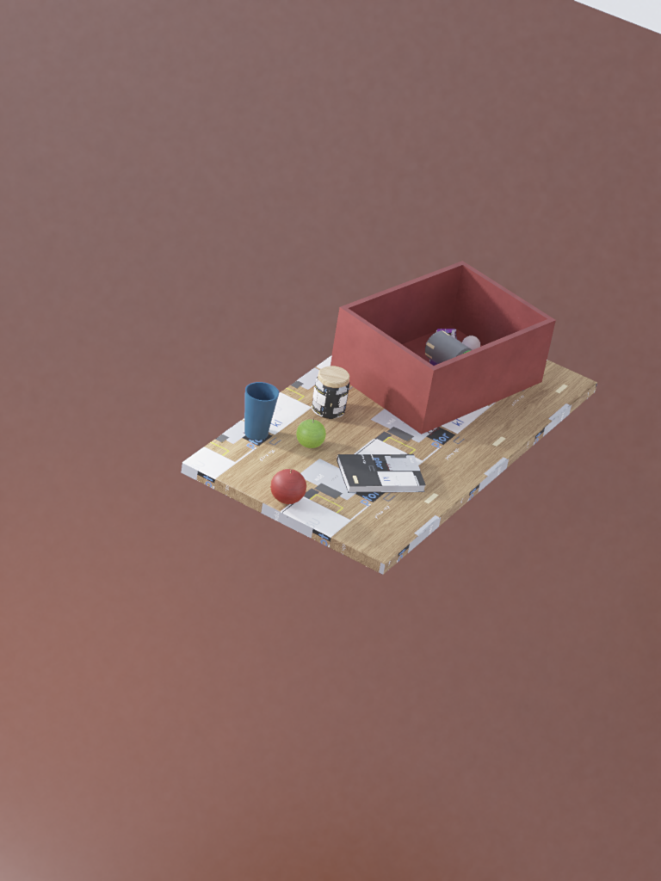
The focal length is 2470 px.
Estimate the true distance between the cup at [259, 409] and the jar at [330, 392].
[1] 0.20 m
[2] 0.35 m
[3] 1.10 m
[4] 0.62 m
Answer:
1
Is the cup at [259, 409] less than 9.2 m out from the lens?
[1] No
[2] Yes
Answer:
2
Would you say the spot at [225, 628] sits under 3 m away from the camera?
[1] No
[2] Yes
Answer:
1
What is the direct line distance between the book at [380, 473] and the spot at [146, 679]?
[1] 1.87 m
[2] 1.03 m
Answer:
2
Let me know the depth of the spot at [1, 425].
[1] 13.63 m
[2] 6.78 m
[3] 27.38 m
Answer:
2
From the camera, how far is the book at [380, 473]?
[1] 5.29 m
[2] 3.40 m
Answer:
1
